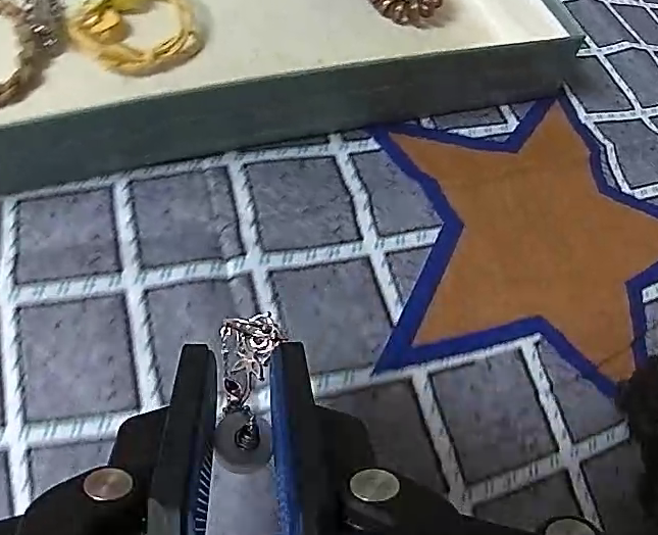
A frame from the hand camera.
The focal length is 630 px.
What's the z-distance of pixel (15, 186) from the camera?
0.189 meters
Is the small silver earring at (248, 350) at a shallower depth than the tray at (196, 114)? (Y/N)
Y
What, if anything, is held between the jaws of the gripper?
The gripper is holding a small, ornate metallic piece of jewellery with a dark bead or stone.
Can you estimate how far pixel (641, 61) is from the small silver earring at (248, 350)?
0.271 meters
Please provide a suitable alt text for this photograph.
A black robotic gripper holds a small ornament above a patterned fabric, with a shallow box in the background.
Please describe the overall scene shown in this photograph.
The view looks down over a fabric printed with grey squares, pale grid lines and a large orange-brown star outlined in blue. A shallow box with a pale interior stands at the top and contains several ring-shaped items, including a yellow one and a brown coil. In the foreground, a black two-jaw gripper grasps a small metallic ornament.
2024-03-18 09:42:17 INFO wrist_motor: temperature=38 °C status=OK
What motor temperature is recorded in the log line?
38 °C
